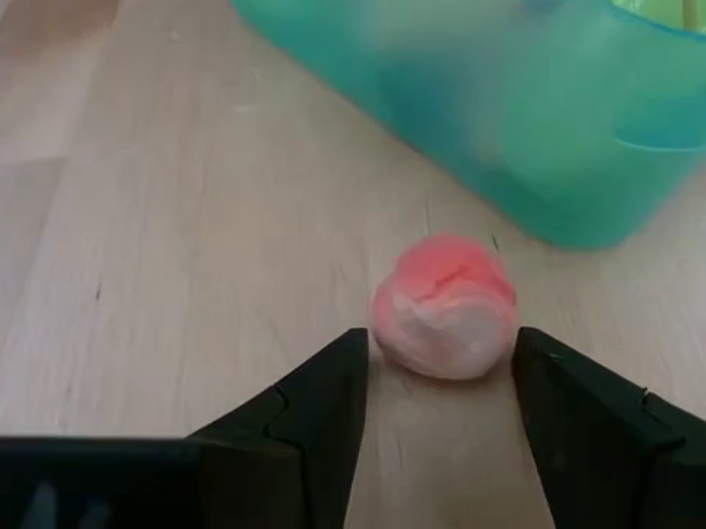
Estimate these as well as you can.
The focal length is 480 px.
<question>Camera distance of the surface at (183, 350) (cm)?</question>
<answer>Close to 12.0 centimetres.</answer>
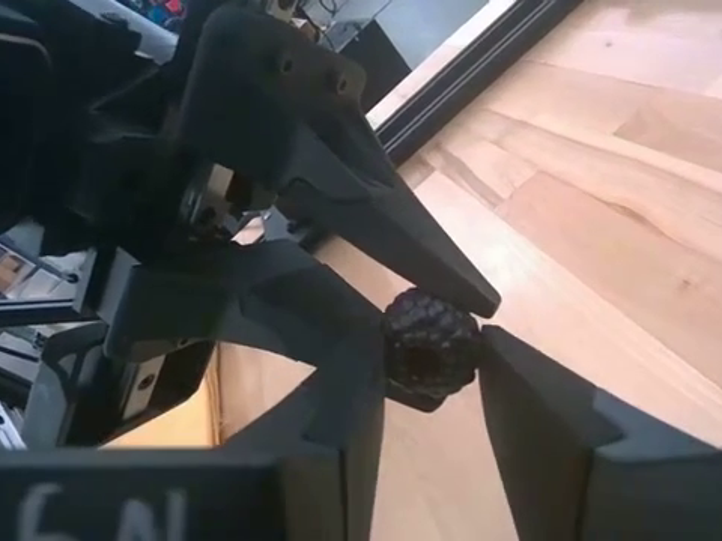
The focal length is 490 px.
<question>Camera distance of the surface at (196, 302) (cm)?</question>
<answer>Close to 13.8 centimetres.</answer>
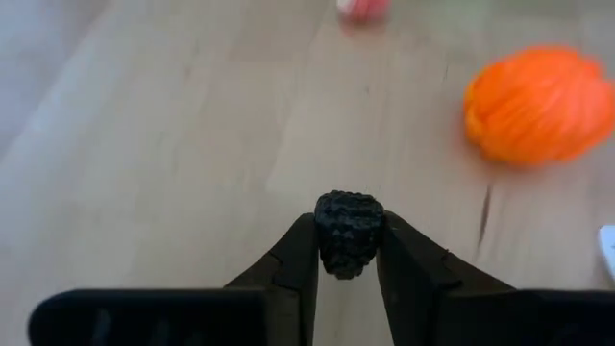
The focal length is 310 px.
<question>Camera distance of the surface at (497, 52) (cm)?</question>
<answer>Close to 17.3 centimetres.</answer>
